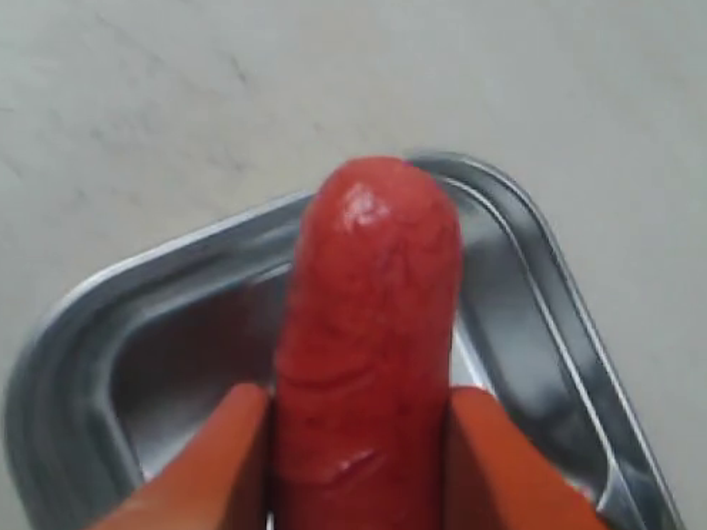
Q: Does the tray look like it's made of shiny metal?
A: Yes, the tray has a shiny, silvery metal look.
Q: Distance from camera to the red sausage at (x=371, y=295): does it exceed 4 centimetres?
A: yes
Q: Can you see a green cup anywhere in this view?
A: No, no green cup.
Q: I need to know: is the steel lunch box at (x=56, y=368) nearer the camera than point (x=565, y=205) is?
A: yes
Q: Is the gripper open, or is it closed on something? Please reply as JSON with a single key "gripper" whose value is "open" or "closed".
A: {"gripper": "closed"}
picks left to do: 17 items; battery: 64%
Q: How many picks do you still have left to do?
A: 17 items
